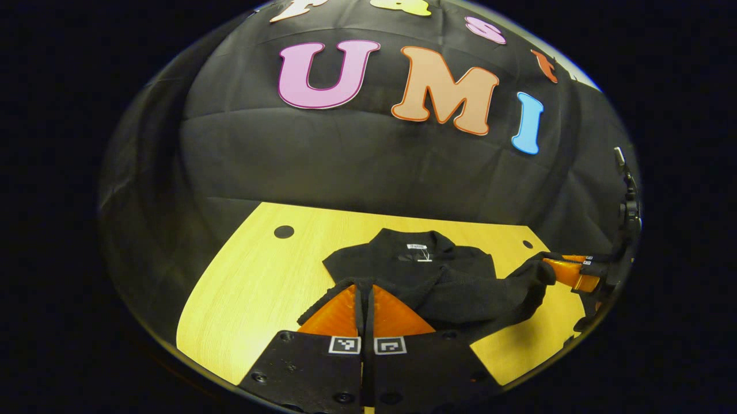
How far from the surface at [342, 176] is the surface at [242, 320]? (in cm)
I'd say 49 cm.
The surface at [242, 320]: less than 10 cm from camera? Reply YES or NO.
NO
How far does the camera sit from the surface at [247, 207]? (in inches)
Looks like 22 in.
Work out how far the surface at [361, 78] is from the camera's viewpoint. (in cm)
About 38 cm.
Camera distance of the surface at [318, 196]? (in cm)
It's 57 cm away.
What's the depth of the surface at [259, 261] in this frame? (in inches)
Close to 12 in.
